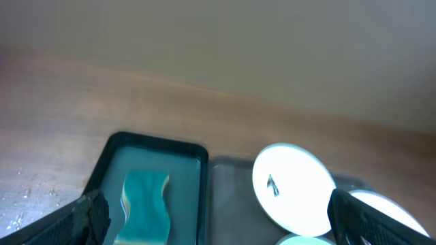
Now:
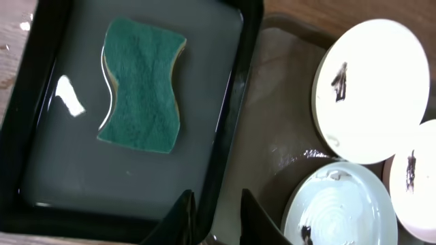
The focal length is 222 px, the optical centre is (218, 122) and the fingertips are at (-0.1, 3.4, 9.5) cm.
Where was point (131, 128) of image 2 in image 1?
[139, 227]
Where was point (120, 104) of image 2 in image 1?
[132, 214]
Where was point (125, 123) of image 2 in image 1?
[135, 225]
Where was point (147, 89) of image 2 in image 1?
[148, 204]
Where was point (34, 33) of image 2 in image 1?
[95, 170]
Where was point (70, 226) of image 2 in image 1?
out of view
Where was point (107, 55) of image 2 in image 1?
[125, 188]
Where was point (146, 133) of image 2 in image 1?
[149, 230]
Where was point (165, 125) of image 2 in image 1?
[161, 224]
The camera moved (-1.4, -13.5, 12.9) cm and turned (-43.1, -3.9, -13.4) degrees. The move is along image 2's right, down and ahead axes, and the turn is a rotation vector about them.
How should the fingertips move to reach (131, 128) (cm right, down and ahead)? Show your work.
Match in image 1: (139, 227)
Lens distortion: small
With the camera's turn undone = (139, 227) rotated by (43.1, 3.9, 13.4) degrees = (157, 33)
Disparity in y = 33 - 128 = -95 px
Pixels from centre = 33 - 122 = -89 px
Depth = (focal length * move down - pixels from centre * move ahead) / disparity = (222 * (-13.5) - (-89) * 12.9) / (-95) = (-2997 - (-1148.1)) / (-95) = -1848.9 / (-95) = 19.5 cm
Right of the camera = (x - centre x) * depth / focal length = (131 - 218) * 19.5 / 222 = -7.6 cm
Down from the camera = (y - centre y) * depth / focal length = (128 - 122) * 19.5 / 222 = 0.5 cm
Offset = (right, down, depth) - fingertips = (-7.6, 0.5, 19.5) - (-0.1, 3.4, 9.5) = (-7.5, -2.9, 10.0) cm
Would the fingertips close on that exact spot? no
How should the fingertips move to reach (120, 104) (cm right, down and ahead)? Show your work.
Match in image 1: (132, 214)
Lens distortion: small
With the camera's turn undone = (132, 214) rotated by (43.1, 3.9, 13.4) degrees = (150, 19)
Disparity in y = 19 - 104 = -85 px
Pixels from centre = 19 - 122 = -103 px
Depth = (focal length * move down - pixels from centre * move ahead) / disparity = (222 * (-13.5) - (-103) * 12.9) / (-85) = (-2997 - (-1328.7)) / (-85) = -1668.3 / (-85) = 19.6 cm
Right of the camera = (x - centre x) * depth / focal length = (120 - 218) * 19.6 / 222 = -8.7 cm
Down from the camera = (y - centre y) * depth / focal length = (104 - 122) * 19.6 / 222 = -1.6 cm
Offset = (right, down, depth) - fingertips = (-8.7, -1.6, 19.6) - (-0.1, 3.4, 9.5) = (-8.6, -5.0, 10.1) cm
Would the fingertips close on that exact spot? no
